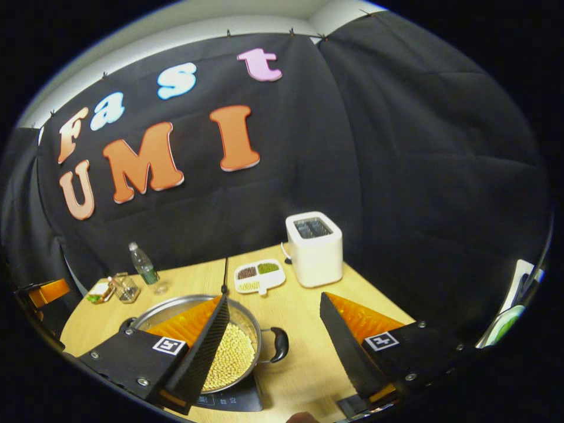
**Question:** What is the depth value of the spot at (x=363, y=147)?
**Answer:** ~28.8 inches

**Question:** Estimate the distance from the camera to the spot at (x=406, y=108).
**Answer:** ~19.0 inches

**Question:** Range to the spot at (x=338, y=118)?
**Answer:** ~28.4 inches

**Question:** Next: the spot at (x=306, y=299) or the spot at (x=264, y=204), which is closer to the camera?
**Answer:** the spot at (x=306, y=299)

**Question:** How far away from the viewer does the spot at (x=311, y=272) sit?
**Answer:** ~16.5 inches

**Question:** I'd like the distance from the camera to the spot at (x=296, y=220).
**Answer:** ~21.0 inches

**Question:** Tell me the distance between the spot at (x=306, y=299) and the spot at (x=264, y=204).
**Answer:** ~18.2 inches

